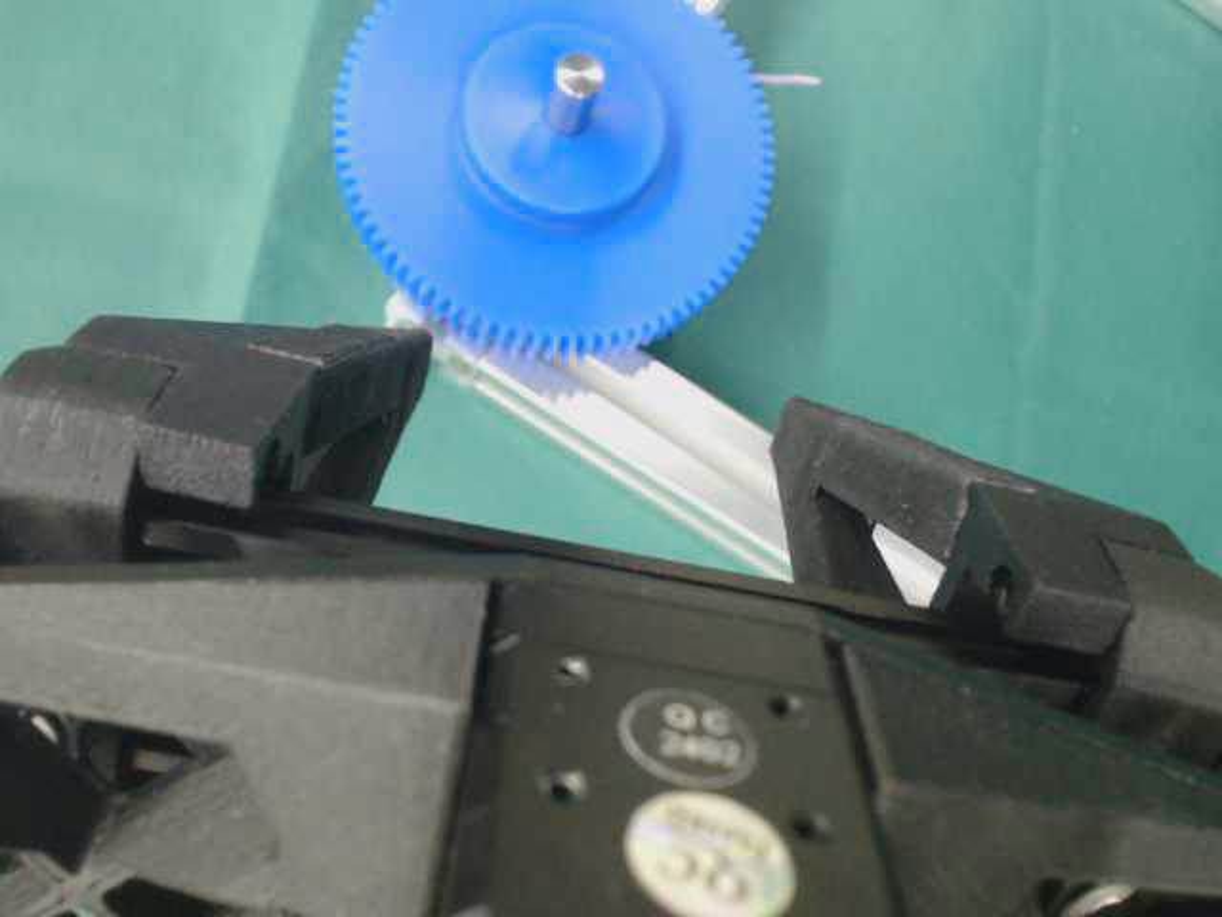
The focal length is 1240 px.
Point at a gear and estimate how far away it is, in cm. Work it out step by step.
Pixel: (569, 230)
Opposite edges: (340, 179), (772, 179)
Size in the image = 772 - 340 = 432 px
Real size ≈ 11.5 cm
Depth = focal length · real size / size in the image = 1240 · 11.5 / 432 = 33.0 cm
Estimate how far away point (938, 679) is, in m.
0.10
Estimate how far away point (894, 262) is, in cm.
37.9
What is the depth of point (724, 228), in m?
0.33
